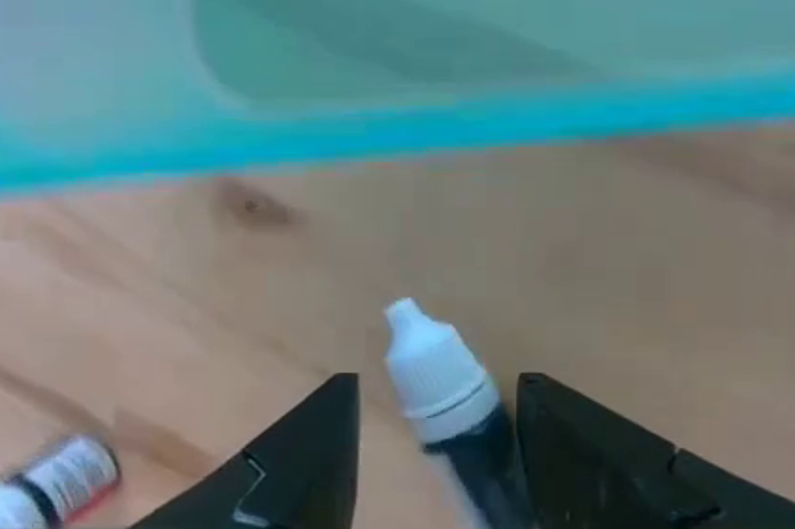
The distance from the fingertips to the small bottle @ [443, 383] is 1 cm.
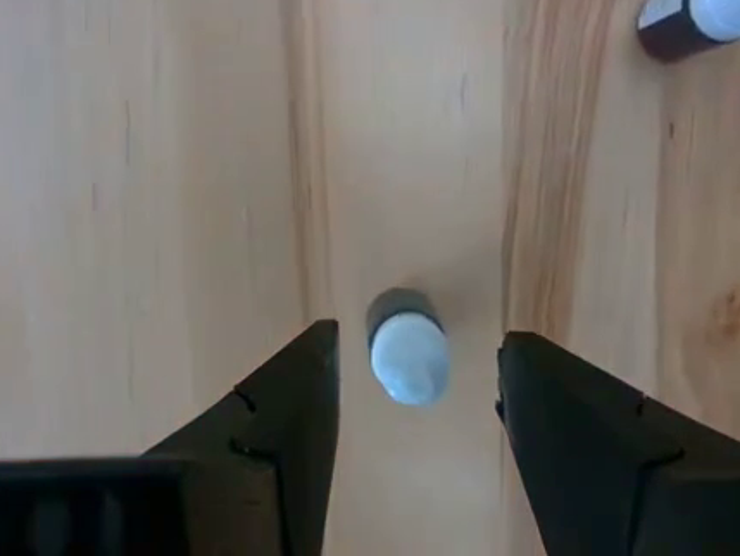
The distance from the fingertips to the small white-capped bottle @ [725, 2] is 10 cm.
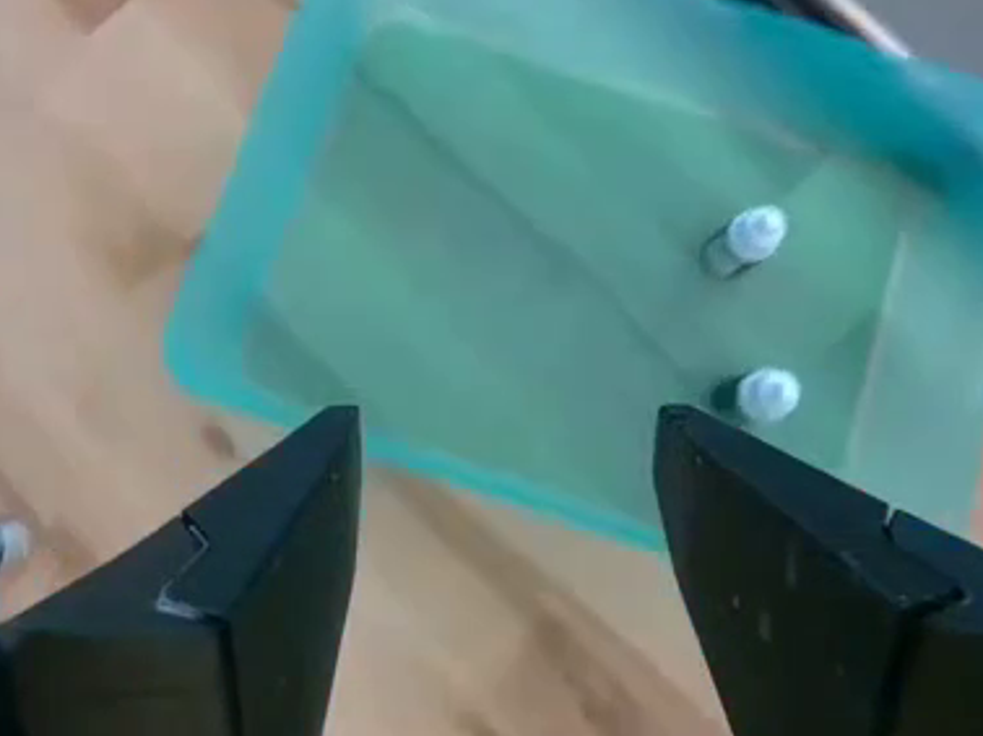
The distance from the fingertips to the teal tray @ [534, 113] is 26 cm.
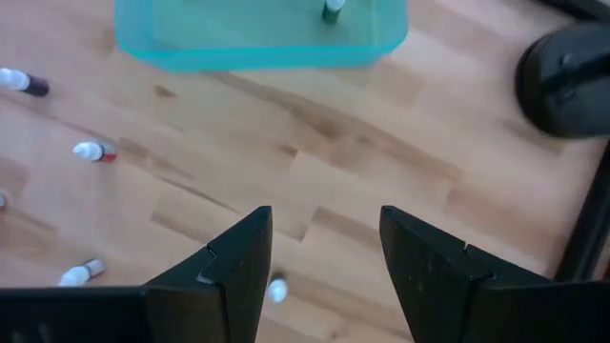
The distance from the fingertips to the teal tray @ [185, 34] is 31 cm.
